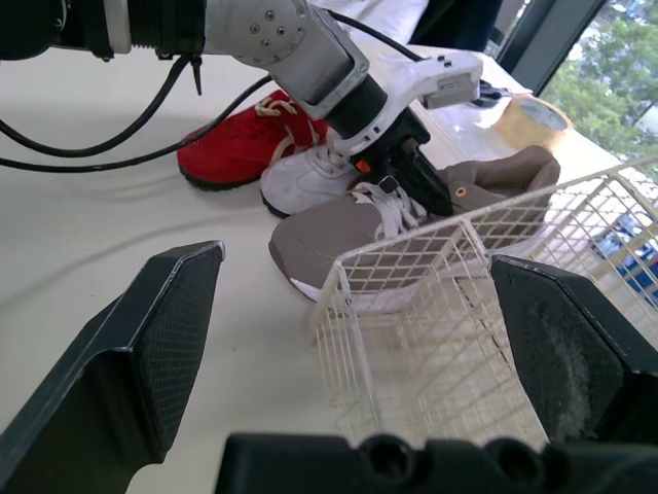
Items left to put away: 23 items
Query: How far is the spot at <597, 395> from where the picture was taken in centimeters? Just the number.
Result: 6.3
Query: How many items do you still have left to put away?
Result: 23 items
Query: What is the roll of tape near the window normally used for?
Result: It is normally used for sticking things together or sealing packages.
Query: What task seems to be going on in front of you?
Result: Sorting or packing shoes
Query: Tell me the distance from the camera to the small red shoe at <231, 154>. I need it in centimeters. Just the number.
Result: 36.4
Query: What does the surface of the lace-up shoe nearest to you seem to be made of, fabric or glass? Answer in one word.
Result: Fabric
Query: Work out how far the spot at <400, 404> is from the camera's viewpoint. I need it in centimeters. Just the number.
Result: 26.0
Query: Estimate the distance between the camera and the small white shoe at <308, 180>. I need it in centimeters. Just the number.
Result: 34.9
